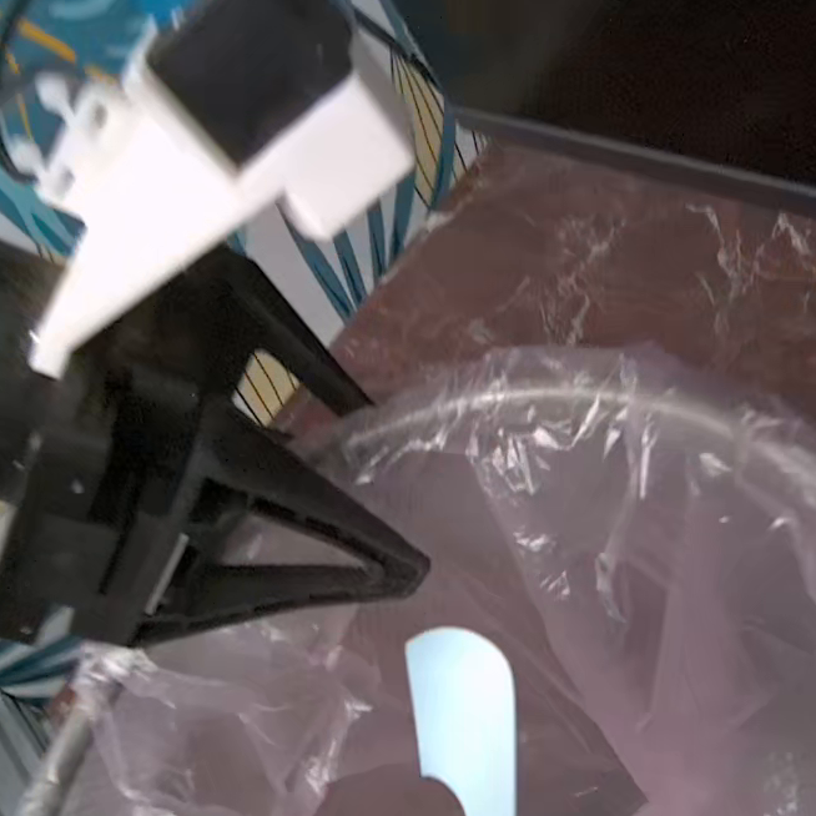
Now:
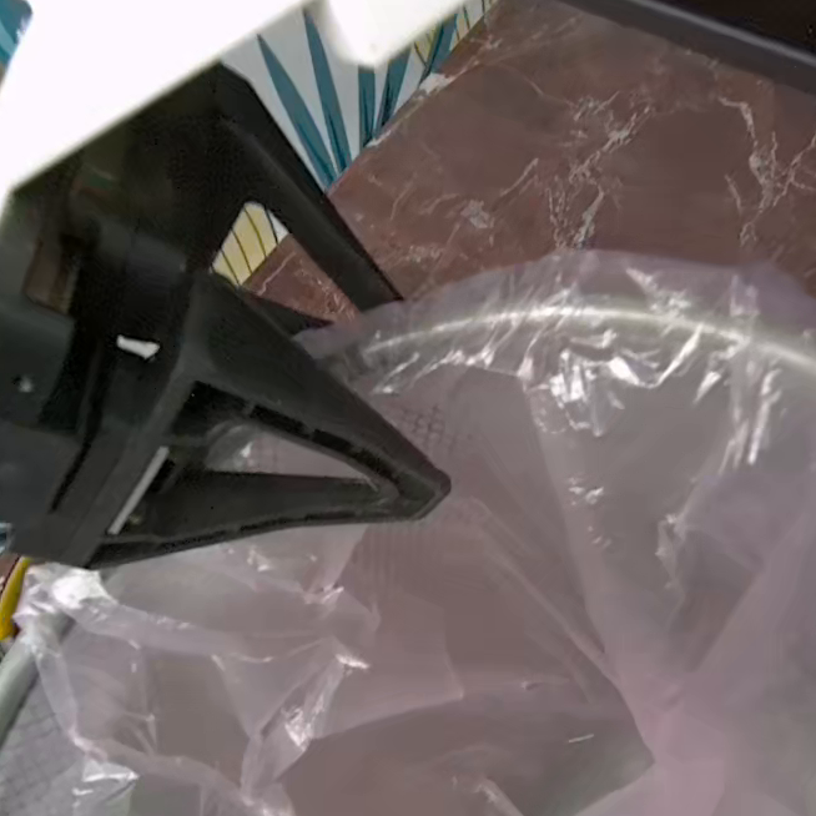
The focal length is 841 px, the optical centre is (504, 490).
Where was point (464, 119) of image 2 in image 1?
[463, 249]
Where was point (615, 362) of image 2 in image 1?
[538, 432]
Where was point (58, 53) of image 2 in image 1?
[81, 248]
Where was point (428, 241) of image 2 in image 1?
[436, 360]
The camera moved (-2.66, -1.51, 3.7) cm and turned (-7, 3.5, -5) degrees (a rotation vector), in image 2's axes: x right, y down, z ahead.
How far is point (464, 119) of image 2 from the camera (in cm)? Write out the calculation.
Match in image 1: (463, 249)
Lens distortion: small, but non-square pixels can throw off triangulation
Estimated depth ~ 63.9 cm
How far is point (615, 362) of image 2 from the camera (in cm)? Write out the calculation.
Match in image 1: (538, 432)
Lens distortion: small, but non-square pixels can throw off triangulation
Estimated depth ~ 16.8 cm
